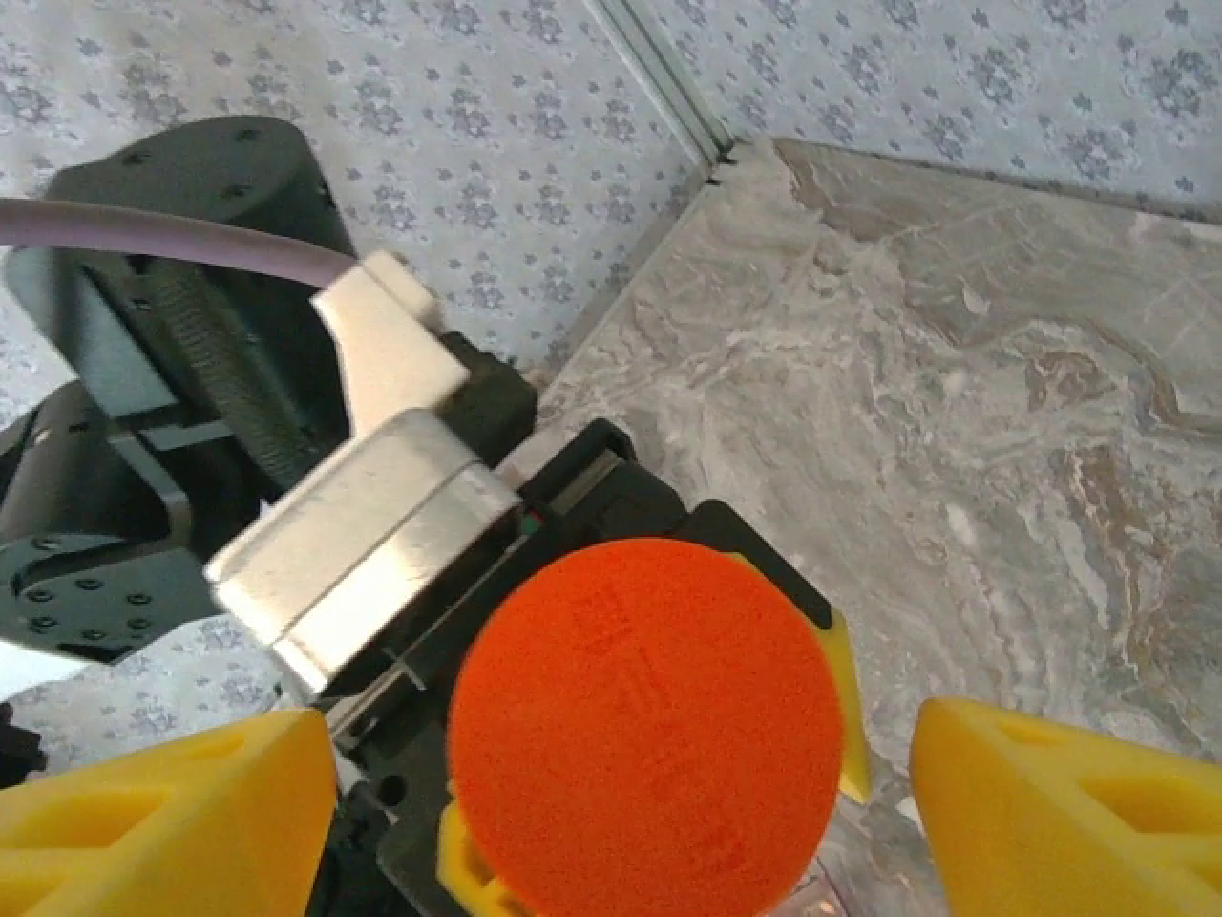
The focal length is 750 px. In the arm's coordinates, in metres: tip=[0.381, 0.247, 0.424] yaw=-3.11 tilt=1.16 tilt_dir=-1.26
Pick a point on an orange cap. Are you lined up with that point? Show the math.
Orange cap: pixel (646, 726)
Going straight down, the gripper lands at: (621, 741)
Error right in the image ~ 0.005 m
Error up in the image ~ 0.000 m
Image right, in the arm's axes = (cos(yaw), sin(yaw)) = (cos(-3.11), sin(-3.11)) = (-1.000, -0.032)
Image up, in the arm's axes = (-sin(yaw), cos(yaw)) = (0.032, -1.000)
Move = error right * image right + error up * image up = 0.005 * (-1.000, -0.032) + 0.000 * (0.032, -1.000) = (-0.005, 0.000) m
Goal = tip + move = (0.381, 0.247) + (-0.005, 0.000) = (0.376, 0.247) m
Distance to move = sqrt((-0.005)**2 + 0.000**2) = 0.005 m
Lined up (within 0.02 m)? 0.005 < 0.02, so yes
